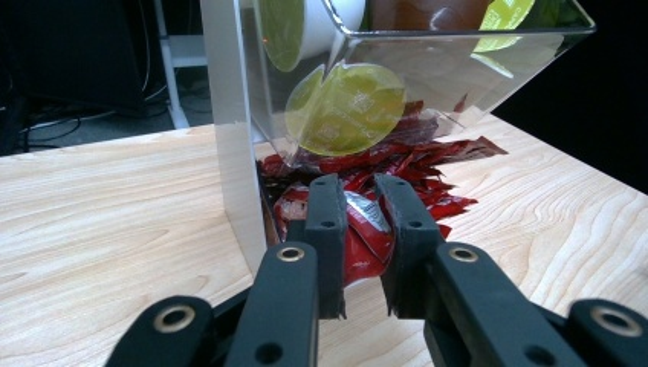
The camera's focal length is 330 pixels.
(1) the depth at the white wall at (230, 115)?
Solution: 20.7 cm
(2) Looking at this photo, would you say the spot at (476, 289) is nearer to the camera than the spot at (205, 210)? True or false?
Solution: true
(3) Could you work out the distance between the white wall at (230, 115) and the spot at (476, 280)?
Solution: 17.9 cm
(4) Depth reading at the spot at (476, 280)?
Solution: 6.3 cm
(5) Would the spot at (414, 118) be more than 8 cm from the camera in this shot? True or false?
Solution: true
